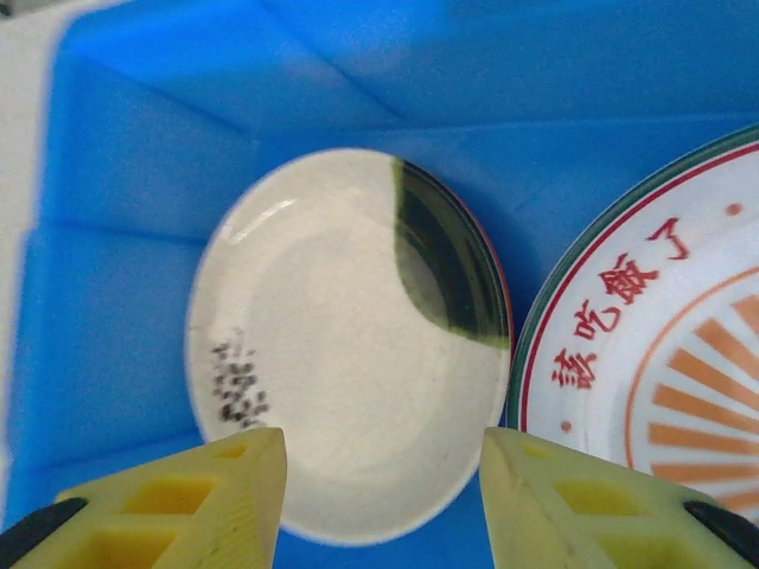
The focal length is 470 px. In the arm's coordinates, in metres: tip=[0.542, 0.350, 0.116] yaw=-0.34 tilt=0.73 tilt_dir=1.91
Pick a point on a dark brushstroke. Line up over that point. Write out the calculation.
Dark brushstroke: pixel (448, 263)
Spot straight below the gripper: (481, 403)
Gap right in the image: about -0.013 m
Gap up in the image: about 0.046 m
Image right, in the arm's axes = (cos(yaw), sin(yaw)) = (cos(-0.34), sin(-0.34)) = (0.943, -0.333)
Image up, in the arm's axes = (-sin(yaw), cos(yaw)) = (0.333, 0.943)
Move = gap right * image right + gap up * image up = -0.013 * (0.943, -0.333) + 0.046 * (0.333, 0.943) = (0.003, 0.048) m
Goal = tip + move = (0.542, 0.350) + (0.003, 0.048) = (0.545, 0.398) m
Distance to move = sqrt(0.003^2 + 0.048^2) = 0.048 m
Lined up before the move (within 0.02 m)? 0.048 >= 0.02, so no
